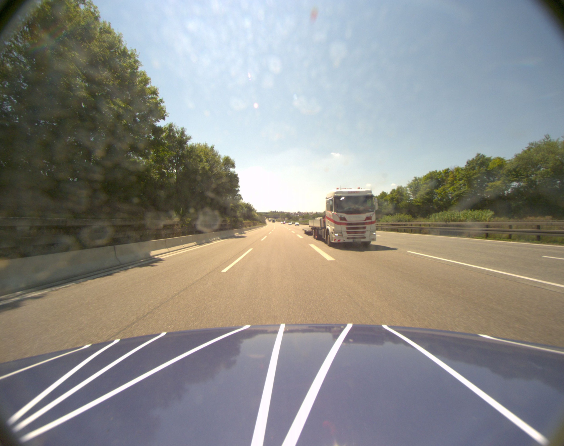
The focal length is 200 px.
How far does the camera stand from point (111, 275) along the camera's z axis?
6.97 metres

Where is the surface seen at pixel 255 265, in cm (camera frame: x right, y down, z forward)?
(-113, 163, 808)

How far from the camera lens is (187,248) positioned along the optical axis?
1382cm

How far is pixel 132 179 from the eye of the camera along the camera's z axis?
12.1m

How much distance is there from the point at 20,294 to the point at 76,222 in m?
3.74

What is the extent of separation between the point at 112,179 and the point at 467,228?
23961 mm

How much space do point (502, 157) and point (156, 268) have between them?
180ft

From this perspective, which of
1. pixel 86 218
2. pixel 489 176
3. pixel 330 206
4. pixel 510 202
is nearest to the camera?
pixel 86 218

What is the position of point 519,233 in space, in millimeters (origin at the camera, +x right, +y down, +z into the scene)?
(13704, 484, 11486)

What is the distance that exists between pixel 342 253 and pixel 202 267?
21.8 ft

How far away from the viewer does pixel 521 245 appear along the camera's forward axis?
10747 mm

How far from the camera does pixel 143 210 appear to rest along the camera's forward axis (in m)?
13.9

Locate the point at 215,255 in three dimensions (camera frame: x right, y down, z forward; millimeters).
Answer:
(-3730, 1654, 10978)

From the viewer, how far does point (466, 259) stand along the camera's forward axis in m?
7.75

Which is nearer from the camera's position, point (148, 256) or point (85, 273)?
point (85, 273)

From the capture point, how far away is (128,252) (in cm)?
885

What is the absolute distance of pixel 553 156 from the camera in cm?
2765

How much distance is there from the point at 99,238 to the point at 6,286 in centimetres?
411

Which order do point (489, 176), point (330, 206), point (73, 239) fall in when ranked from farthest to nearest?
1. point (489, 176)
2. point (330, 206)
3. point (73, 239)

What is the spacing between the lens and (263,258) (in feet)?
31.6

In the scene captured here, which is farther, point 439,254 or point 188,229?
point 188,229

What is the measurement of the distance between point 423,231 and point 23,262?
26.8m

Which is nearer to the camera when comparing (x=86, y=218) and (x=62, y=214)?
(x=62, y=214)
